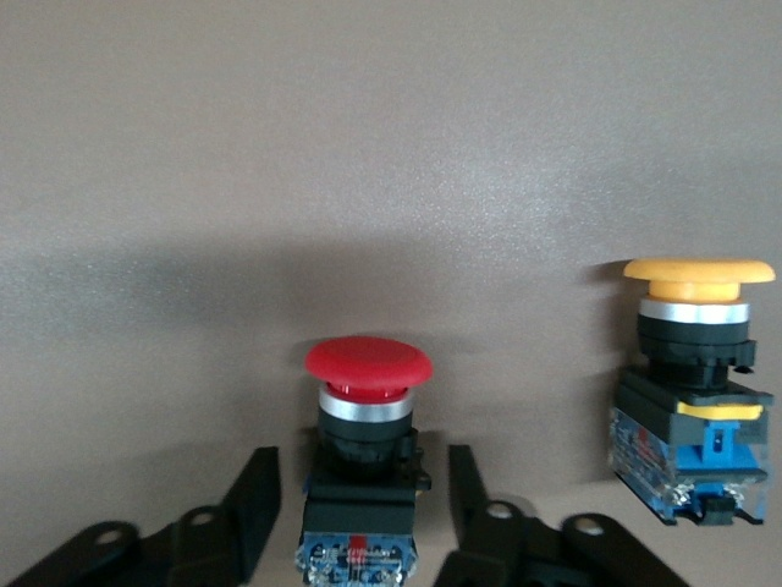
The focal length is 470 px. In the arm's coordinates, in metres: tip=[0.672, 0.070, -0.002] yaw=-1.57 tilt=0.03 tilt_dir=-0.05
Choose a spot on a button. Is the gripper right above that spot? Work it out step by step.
Button: pixel (364, 459)
Going straight down, the gripper lands at: (362, 467)
Error right in the picture ~ 0.002 m
Error up in the picture ~ 0.013 m
Picture right, in the arm's axes = (cos(yaw), sin(yaw)) = (cos(-1.57), sin(-1.57)) = (0.001, -1.000)
Picture up, in the arm's axes = (-sin(yaw), cos(yaw)) = (1.000, 0.001)
Move = error right * picture right + error up * picture up = 0.002 * (0.001, -1.000) + 0.013 * (1.000, 0.001) = (0.013, -0.002) m
New position = tip + move = (0.672, 0.070) + (0.013, -0.002) = (0.685, 0.068) m
Length of the move = sqrt(0.013**2 + (-0.002)**2) = 0.013 m
Lined up (within 0.02 m)? 0.013 < 0.02, so yes
